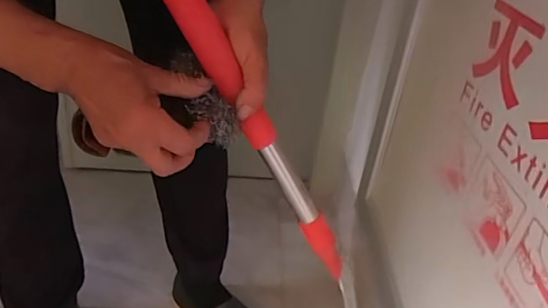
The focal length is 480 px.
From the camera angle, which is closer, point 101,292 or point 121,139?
point 121,139

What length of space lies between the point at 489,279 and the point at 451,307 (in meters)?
0.047

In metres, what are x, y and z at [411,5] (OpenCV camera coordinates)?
(0.168, -0.184, 0.605)

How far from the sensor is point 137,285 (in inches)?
32.32

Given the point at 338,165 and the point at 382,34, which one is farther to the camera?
the point at 338,165

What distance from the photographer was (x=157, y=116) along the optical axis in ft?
1.136

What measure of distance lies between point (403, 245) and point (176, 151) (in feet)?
1.093

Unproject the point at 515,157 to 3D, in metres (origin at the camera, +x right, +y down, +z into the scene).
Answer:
(0.185, 0.002, 0.389)

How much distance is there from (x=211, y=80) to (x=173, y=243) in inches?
14.31

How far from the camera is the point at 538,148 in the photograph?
362 mm

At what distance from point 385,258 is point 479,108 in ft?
0.778

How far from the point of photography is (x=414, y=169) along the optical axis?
0.598m

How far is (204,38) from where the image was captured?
1.255ft

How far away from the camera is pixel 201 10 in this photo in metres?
0.377

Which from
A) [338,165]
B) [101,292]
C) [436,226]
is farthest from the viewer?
[338,165]

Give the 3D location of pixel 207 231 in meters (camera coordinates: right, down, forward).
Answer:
(-0.090, 0.104, 0.643)

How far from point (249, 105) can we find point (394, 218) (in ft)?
0.962

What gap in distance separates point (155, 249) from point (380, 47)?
0.530m

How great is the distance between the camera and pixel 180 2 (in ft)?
1.218

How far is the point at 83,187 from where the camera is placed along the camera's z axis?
2.699 feet

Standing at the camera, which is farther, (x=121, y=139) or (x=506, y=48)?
(x=506, y=48)

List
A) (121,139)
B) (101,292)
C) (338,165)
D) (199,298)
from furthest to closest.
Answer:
(338,165)
(101,292)
(199,298)
(121,139)

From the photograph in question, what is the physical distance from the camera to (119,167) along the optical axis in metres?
0.895
